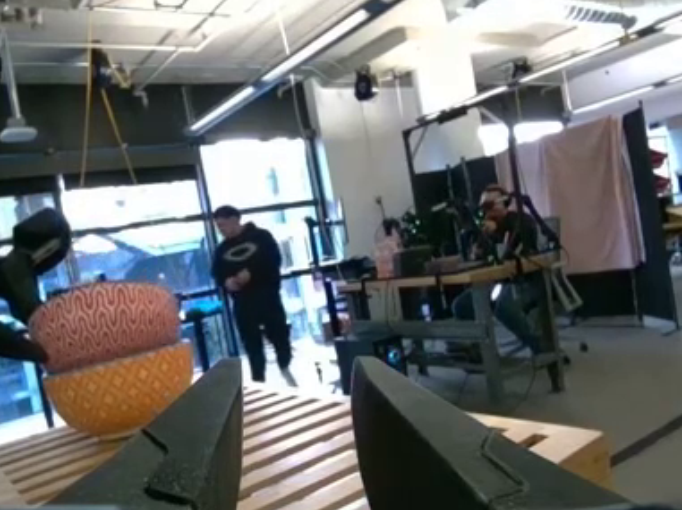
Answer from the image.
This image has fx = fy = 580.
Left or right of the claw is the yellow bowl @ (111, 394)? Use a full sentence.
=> With respect to the fingers, the yellow bowl @ (111, 394) is located on the left.
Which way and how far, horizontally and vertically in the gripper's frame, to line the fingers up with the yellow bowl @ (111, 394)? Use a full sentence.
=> The alignment correction needed for the yellow bowl @ (111, 394) in the gripper's own frame is 11.7 centimetres to the left and 16.4 centimetres down.
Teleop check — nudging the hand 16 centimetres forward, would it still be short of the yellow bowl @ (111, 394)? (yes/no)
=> yes
